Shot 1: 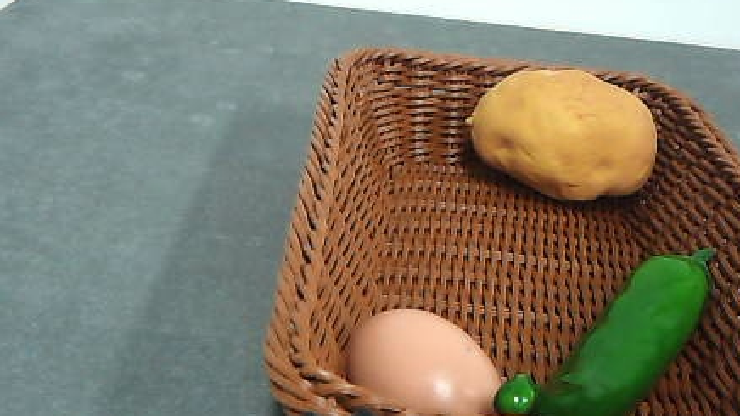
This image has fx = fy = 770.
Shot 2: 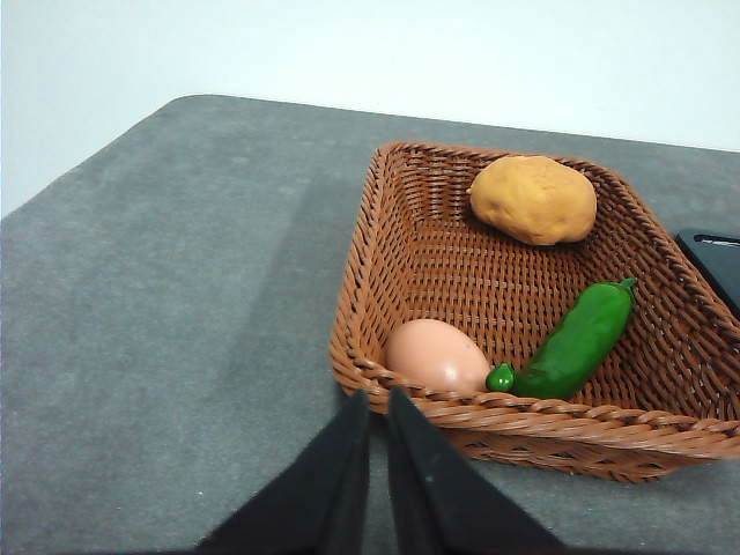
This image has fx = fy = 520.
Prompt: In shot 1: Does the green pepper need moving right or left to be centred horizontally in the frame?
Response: left

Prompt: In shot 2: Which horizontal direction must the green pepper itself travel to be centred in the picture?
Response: left

